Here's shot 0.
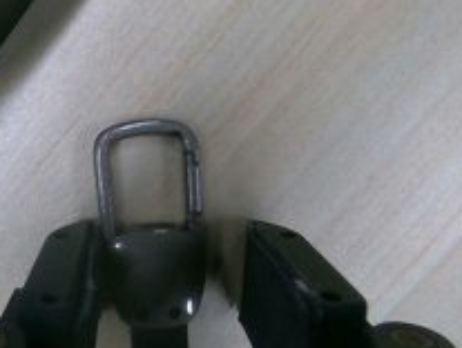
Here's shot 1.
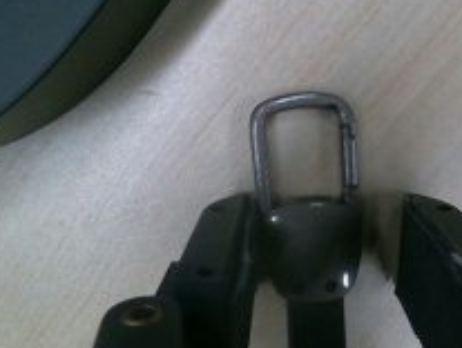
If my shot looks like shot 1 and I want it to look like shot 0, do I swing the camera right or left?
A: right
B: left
A
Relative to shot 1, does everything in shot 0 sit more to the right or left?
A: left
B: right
A
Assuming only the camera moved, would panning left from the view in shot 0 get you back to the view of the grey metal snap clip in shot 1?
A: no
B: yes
B
